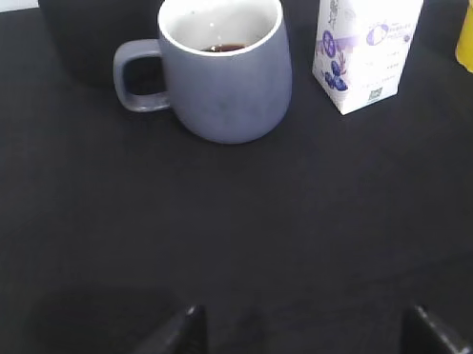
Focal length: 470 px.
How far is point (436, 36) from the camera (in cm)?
40.5
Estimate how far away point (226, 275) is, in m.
0.288
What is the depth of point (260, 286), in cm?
28.4
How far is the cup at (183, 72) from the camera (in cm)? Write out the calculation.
True size ≈ 11.7 cm
Edge pixels: (113, 72), (292, 72)
Size in pixels = 292 − 113 = 179 px
Distance = focal length × true size / size in pixels = 470 × 11.7 / 179 = 30.7 cm
